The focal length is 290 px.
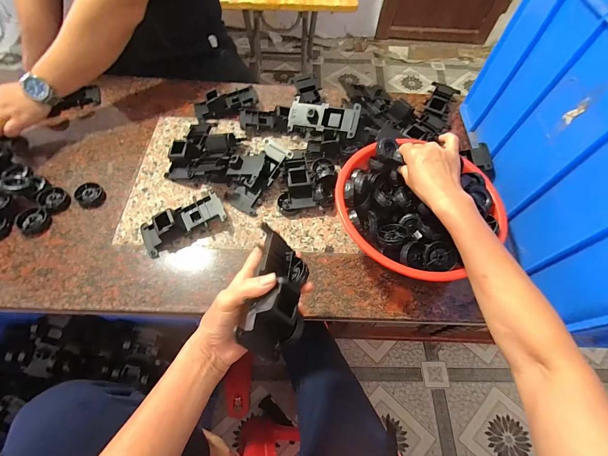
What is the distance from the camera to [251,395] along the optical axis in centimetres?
95.1

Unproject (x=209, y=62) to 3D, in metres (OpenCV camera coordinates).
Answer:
(-0.270, -0.471, 0.836)

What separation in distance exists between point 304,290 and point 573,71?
50.3cm

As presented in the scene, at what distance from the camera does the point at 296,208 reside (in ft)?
1.89

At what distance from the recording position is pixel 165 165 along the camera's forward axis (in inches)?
24.05

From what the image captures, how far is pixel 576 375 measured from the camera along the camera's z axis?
269 millimetres

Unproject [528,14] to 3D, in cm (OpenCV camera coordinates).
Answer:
(39.7, -37.8, 51.9)

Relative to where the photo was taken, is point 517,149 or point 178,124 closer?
point 517,149

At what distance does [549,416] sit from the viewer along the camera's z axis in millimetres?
254

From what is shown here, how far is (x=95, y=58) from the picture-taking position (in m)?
0.59

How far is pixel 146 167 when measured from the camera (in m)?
0.61

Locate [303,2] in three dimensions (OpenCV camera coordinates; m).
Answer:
(-0.001, -0.950, 1.235)

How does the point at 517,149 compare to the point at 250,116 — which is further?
the point at 250,116

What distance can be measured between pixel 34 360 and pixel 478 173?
1.04 metres

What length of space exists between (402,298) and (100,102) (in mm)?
796

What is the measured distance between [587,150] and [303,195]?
1.434 ft

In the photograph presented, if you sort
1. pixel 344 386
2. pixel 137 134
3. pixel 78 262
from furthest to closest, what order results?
pixel 137 134
pixel 344 386
pixel 78 262

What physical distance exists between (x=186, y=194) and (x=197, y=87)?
334 mm

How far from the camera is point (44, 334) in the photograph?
71.1cm

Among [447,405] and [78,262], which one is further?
[447,405]

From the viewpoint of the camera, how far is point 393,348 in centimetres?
104.8

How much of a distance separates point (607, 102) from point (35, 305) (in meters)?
0.87

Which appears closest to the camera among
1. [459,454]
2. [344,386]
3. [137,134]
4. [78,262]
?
[78,262]
